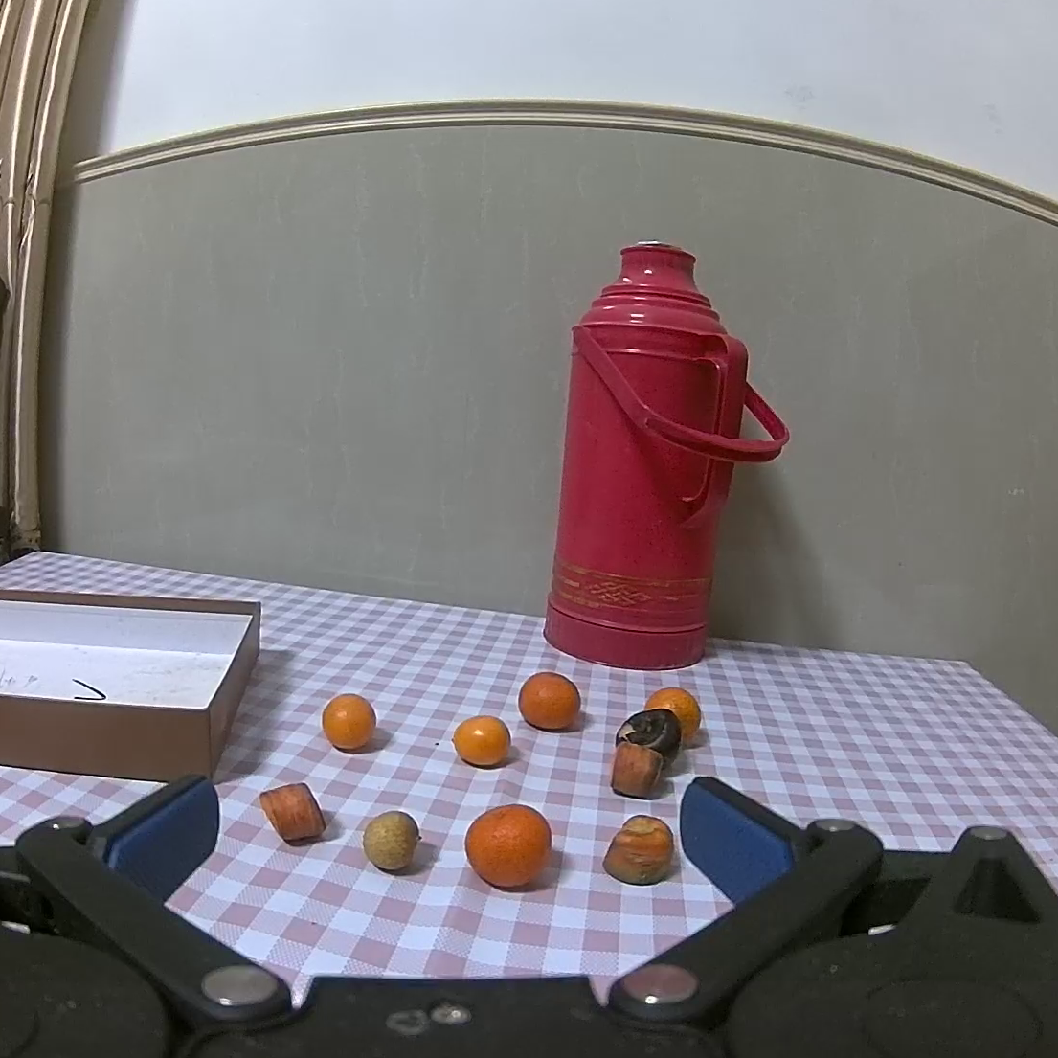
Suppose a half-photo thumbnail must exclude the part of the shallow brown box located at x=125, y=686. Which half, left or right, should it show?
Right

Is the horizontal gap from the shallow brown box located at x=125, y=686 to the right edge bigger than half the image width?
Yes

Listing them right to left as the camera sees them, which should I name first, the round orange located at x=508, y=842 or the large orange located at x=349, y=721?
The round orange

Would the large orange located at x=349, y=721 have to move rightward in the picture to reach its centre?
Yes

